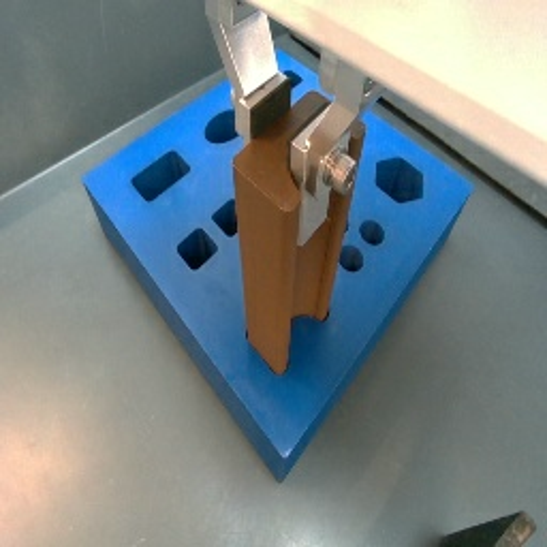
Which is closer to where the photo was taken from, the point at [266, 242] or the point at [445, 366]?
the point at [266, 242]
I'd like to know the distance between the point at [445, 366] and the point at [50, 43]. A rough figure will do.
16 inches
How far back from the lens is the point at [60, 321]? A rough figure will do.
10 inches
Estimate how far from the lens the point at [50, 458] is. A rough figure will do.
9 inches
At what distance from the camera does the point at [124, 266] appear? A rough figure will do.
11 inches
